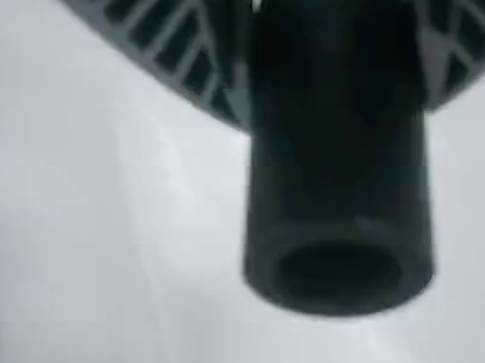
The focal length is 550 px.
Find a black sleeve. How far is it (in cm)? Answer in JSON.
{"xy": [338, 205], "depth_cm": 10.2}
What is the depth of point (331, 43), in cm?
11.4
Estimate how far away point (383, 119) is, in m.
0.110
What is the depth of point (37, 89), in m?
0.186
